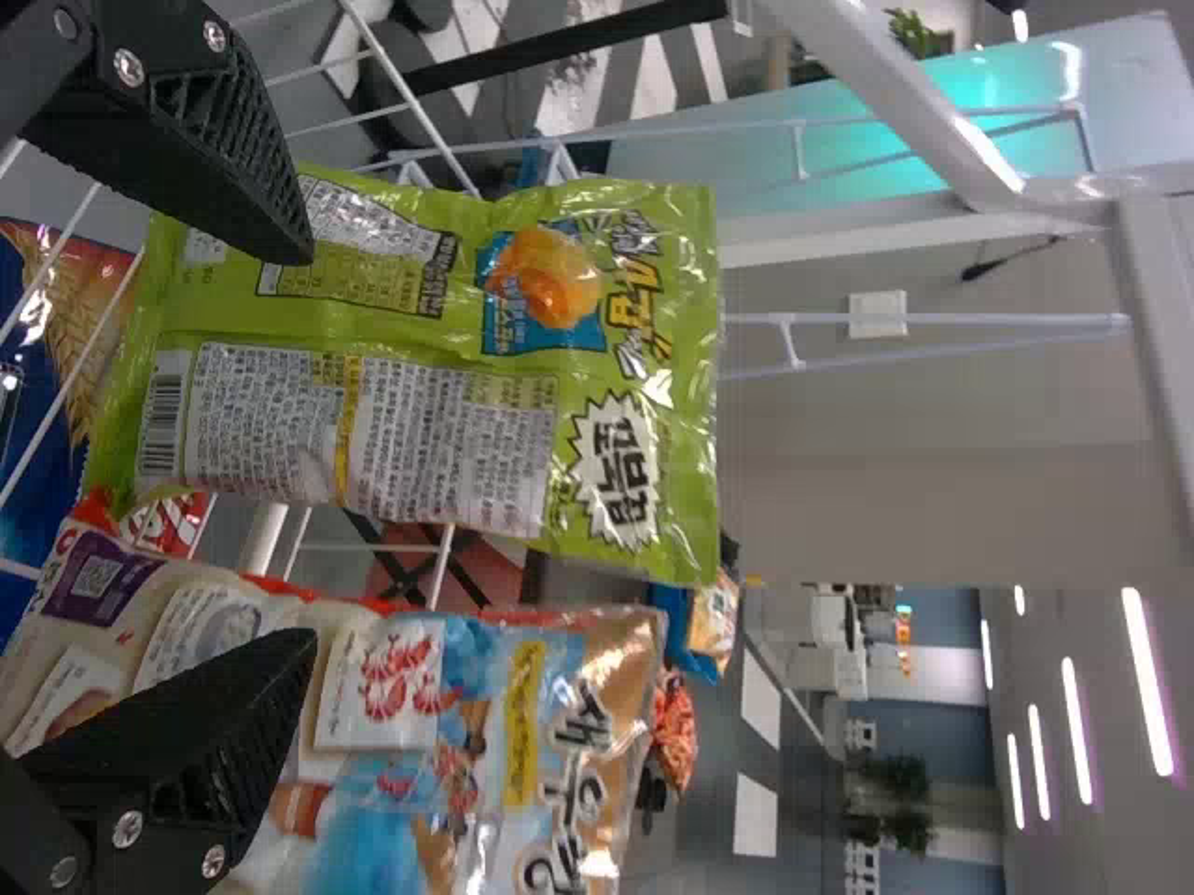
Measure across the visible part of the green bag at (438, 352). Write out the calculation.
True size ≈ 22.1 cm
Endpoints: (132, 313), (713, 388)
Size in the image = √((713 − 132)² + (388 − 313)²) = 586 px
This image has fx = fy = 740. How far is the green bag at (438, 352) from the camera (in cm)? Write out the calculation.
Distance = focal length × true size / size in the image = 740 × 22.1 / 586 = 27.9 cm
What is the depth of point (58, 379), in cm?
27.0
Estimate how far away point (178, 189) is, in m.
0.12
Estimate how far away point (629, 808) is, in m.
0.21
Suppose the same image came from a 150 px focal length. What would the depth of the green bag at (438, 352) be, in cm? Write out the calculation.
Distance = focal length × true size / size in the image = 150 × 22.1 / 586 = 5.7 cm
